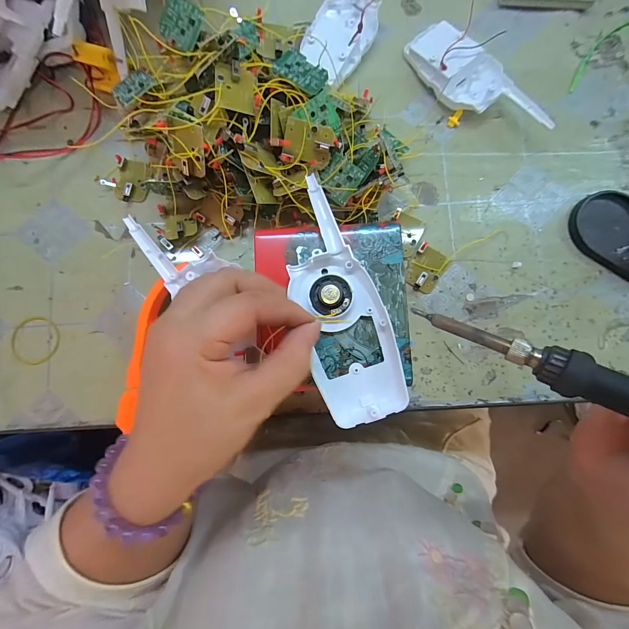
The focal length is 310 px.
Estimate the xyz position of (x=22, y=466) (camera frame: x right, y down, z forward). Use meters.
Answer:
(-0.380, 0.198, 0.408)

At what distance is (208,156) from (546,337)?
35.2cm

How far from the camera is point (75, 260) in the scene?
0.325m

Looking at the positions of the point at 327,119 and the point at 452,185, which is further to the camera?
the point at 452,185

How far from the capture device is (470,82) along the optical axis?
32.7 cm

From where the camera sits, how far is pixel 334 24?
1.071 feet

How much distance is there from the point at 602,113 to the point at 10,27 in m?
0.591

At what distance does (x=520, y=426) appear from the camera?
0.415 m

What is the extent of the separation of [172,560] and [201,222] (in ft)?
0.948

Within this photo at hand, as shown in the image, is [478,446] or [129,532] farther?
[478,446]

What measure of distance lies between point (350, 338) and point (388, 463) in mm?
171

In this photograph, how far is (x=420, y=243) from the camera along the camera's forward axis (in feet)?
1.021

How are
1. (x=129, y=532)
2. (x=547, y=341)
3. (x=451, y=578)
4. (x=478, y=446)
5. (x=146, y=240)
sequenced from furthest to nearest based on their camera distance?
(x=478, y=446) → (x=547, y=341) → (x=146, y=240) → (x=451, y=578) → (x=129, y=532)

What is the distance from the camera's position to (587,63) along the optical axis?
33.2 cm

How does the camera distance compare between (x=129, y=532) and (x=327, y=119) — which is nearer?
(x=129, y=532)

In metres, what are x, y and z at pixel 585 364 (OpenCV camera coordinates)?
(0.125, 0.023, 0.145)

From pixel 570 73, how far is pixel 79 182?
531mm

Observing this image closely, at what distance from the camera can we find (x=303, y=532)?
22.0 centimetres

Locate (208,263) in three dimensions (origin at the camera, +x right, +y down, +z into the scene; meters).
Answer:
(-0.084, -0.041, 0.248)

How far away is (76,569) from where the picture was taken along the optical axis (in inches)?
7.64

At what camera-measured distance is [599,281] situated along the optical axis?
0.307 metres

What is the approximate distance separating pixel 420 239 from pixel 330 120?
138 millimetres

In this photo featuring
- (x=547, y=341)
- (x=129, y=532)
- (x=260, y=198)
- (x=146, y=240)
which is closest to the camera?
(x=129, y=532)
